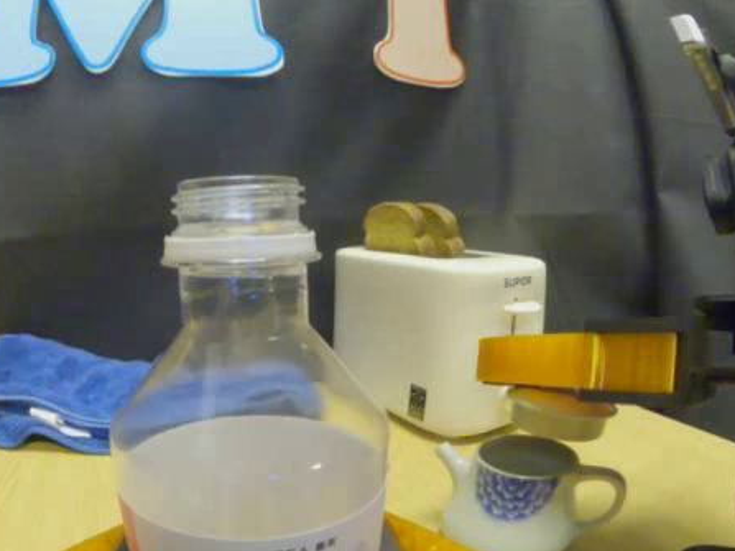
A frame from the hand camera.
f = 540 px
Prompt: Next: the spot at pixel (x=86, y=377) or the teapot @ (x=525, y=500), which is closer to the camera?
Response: teapot @ (x=525, y=500)

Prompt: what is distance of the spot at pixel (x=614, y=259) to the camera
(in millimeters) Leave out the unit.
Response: 541

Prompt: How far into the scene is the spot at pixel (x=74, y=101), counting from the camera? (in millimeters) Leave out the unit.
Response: 404

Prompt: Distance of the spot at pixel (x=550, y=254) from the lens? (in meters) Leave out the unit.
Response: 0.55

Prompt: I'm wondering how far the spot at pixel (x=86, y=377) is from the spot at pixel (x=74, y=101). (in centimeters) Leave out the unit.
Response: 29

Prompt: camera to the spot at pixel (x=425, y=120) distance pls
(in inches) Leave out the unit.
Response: 21

